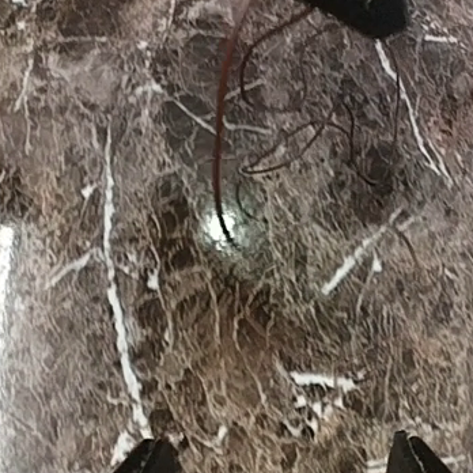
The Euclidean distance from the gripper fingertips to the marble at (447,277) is 0.239 m.
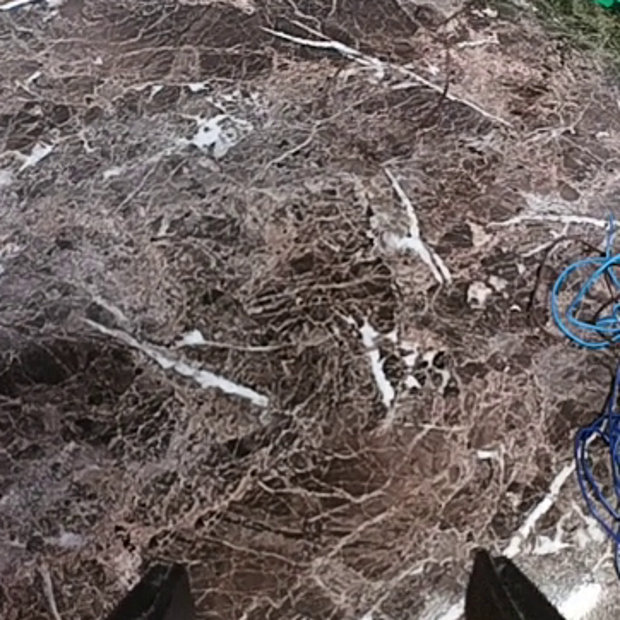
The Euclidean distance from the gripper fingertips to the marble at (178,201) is 0.214 m.
